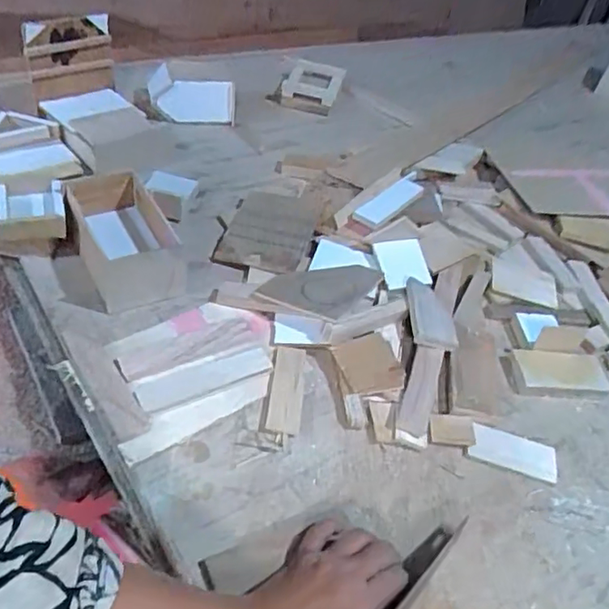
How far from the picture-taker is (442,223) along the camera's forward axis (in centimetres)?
79.7

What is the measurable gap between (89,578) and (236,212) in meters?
0.511

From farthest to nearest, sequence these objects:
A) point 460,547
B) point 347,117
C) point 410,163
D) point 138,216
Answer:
point 347,117, point 410,163, point 138,216, point 460,547

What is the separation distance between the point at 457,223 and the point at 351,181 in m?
0.165

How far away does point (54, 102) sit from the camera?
0.832 meters

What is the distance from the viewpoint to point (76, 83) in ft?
2.731

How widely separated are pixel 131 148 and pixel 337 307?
0.415 meters

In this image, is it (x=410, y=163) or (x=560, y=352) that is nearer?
(x=560, y=352)

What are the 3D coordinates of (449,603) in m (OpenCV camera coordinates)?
(0.114, 0.235, 0.451)

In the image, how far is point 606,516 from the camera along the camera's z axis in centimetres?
53.3

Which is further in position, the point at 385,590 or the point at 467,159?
the point at 467,159

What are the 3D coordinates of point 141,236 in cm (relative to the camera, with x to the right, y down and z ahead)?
(-20.2, -8.4, 71.0)

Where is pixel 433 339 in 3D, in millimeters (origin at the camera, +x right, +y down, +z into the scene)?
(140, 38, 620)

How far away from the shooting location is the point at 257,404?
0.558 meters

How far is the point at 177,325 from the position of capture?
23.88 inches

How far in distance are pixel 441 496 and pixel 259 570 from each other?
0.589 feet

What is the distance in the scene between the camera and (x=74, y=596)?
0.966 feet

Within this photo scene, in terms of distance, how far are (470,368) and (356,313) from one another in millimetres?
136

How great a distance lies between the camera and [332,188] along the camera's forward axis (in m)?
0.796

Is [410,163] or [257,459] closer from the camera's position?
[257,459]

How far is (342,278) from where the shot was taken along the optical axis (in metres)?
0.656

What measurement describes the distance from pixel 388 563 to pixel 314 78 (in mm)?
876

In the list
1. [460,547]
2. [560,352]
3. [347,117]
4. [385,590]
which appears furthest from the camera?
[347,117]
